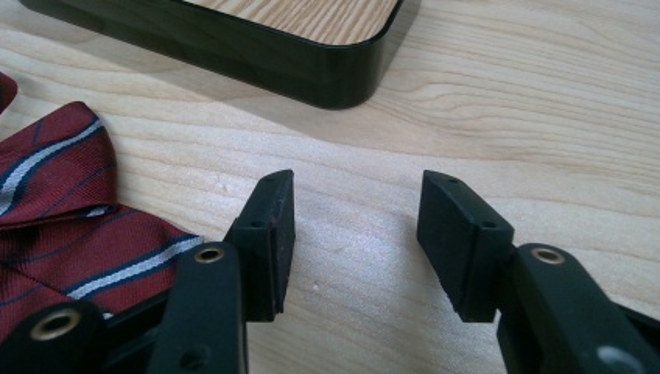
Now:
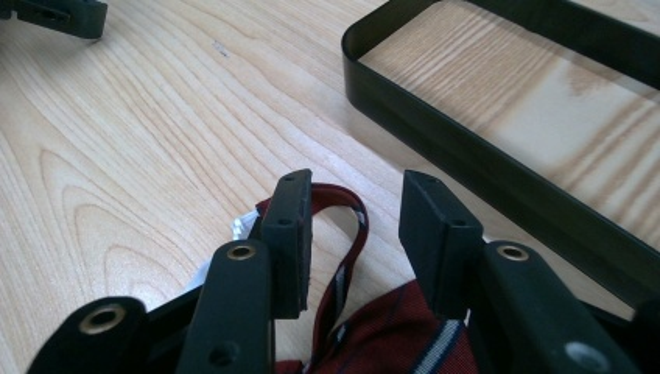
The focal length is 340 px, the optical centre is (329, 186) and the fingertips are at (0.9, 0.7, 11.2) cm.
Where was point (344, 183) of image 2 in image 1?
[5, 67]
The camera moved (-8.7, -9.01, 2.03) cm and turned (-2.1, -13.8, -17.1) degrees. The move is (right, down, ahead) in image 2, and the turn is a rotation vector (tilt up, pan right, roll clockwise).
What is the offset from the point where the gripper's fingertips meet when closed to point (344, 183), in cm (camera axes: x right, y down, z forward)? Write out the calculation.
Same point in image 1: (5, 67)
Lens distortion: small
Corrected for the turn = (5, 67) rotated by (2.1, 13.8, 17.1) degrees = (170, 6)
Shift in y = 6 − 183 = -177 px
Pixels from centre = 6 − 186 = -180 px
Depth = (focal length × move down − pixels from centre × move ahead) / shift = (340 × (-9.01) − (-180) × 2.03) / (-177) = (-3063.4 − (-365.4)) / (-177) = -2698 / (-177) = 15.2 cm
Right of the camera = (x − centre x) × depth / focal length = (344 − 329) × 15.2 / 340 = 0.7 cm
Down from the camera = (y − centre y) × depth / focal length = (183 − 186) × 15.2 / 340 = -0.1 cm
From the fingertips = (right, down, depth) − fingertips = (0.7, -0.1, 15.2) − (0.9, 0.7, 11.2) = (-0.2, -0.8, 4.0) cm
Between the fingers? no
